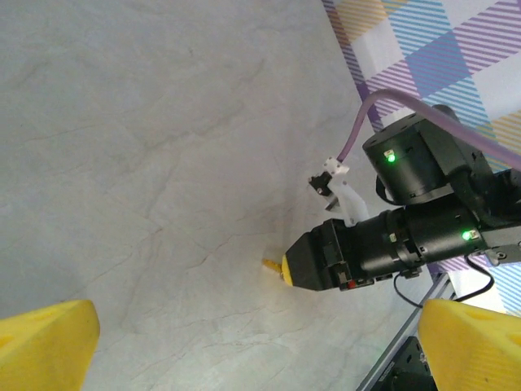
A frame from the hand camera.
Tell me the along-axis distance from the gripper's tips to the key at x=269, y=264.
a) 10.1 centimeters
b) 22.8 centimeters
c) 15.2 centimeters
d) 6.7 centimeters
b
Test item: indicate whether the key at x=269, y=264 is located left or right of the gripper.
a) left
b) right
b
